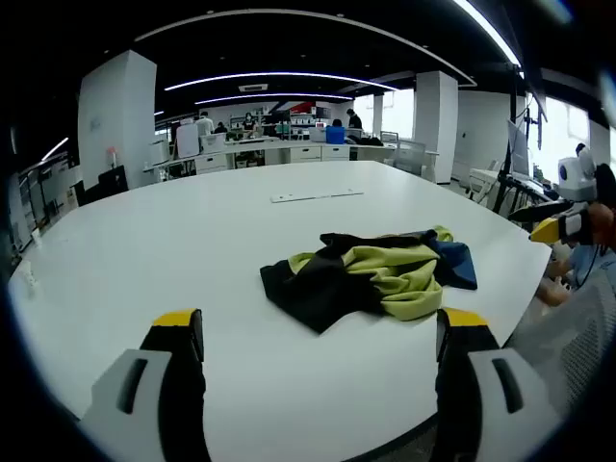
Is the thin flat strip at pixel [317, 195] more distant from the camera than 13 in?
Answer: yes
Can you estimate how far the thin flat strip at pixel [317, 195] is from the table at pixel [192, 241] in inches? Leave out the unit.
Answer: 15.0
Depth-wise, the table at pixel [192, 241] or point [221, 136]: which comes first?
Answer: table at pixel [192, 241]
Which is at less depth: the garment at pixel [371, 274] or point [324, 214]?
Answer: garment at pixel [371, 274]
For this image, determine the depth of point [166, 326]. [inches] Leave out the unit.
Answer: 2.7
